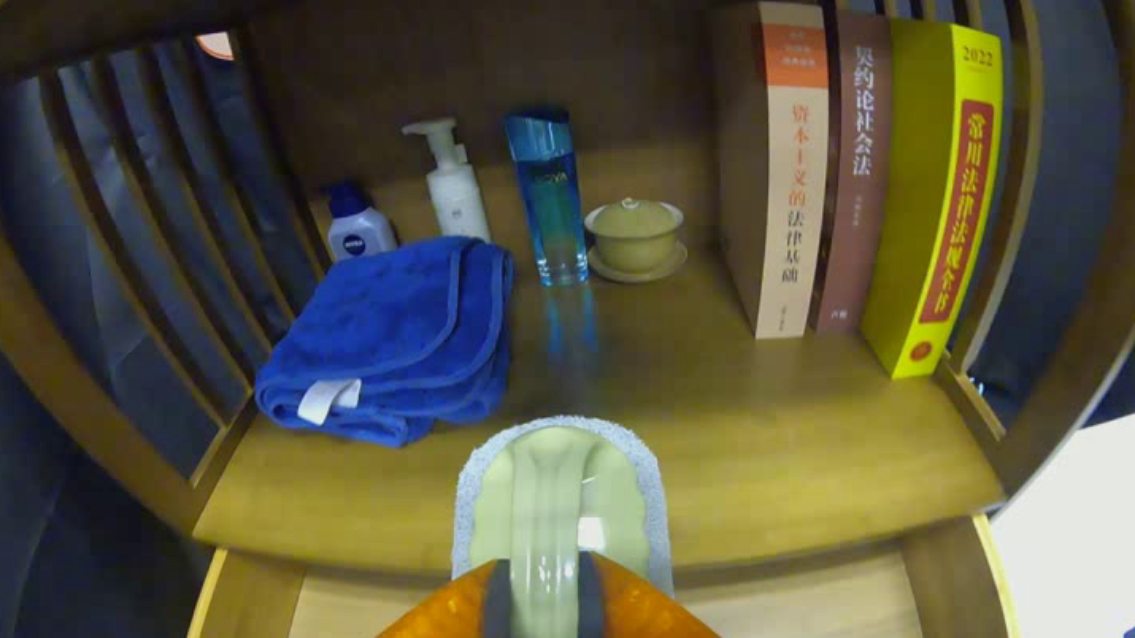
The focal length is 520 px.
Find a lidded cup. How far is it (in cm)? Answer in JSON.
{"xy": [635, 237], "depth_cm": 41.2}
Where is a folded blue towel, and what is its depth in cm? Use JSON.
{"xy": [396, 340], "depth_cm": 34.6}
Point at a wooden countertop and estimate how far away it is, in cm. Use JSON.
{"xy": [777, 443], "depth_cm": 29.7}
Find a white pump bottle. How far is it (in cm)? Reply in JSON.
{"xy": [454, 184], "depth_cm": 44.3}
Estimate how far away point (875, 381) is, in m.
0.317
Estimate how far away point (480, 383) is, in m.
0.344
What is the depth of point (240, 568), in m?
0.322
